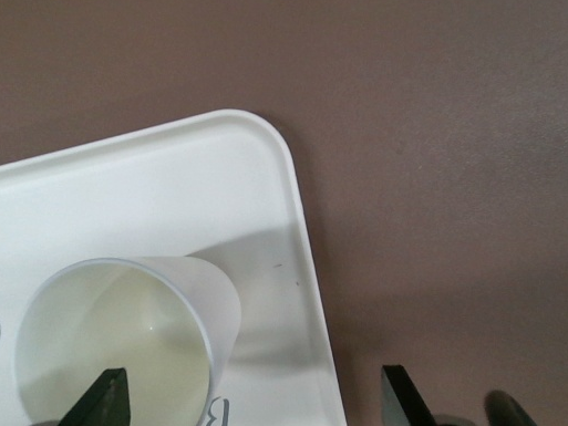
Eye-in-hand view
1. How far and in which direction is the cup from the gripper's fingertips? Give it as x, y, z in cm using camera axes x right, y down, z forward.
[-5.6, -0.6, 6.6]
